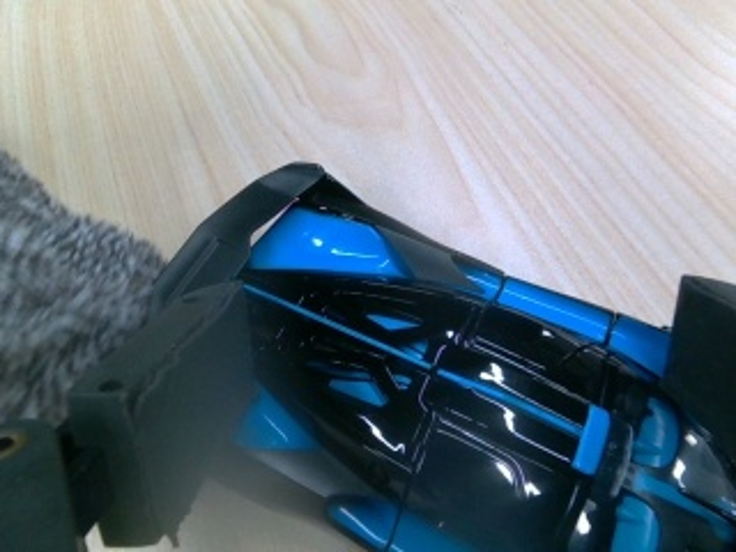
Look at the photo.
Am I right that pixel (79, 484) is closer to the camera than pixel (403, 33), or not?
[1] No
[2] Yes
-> 2
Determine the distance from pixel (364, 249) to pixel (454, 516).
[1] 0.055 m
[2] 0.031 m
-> 1
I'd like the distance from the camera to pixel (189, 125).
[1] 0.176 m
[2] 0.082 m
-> 1
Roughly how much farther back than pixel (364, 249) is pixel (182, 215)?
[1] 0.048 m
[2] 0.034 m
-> 1
